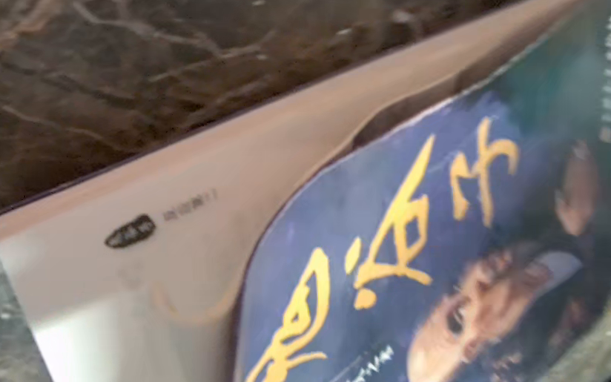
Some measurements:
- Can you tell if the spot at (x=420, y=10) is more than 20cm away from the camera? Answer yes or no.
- No
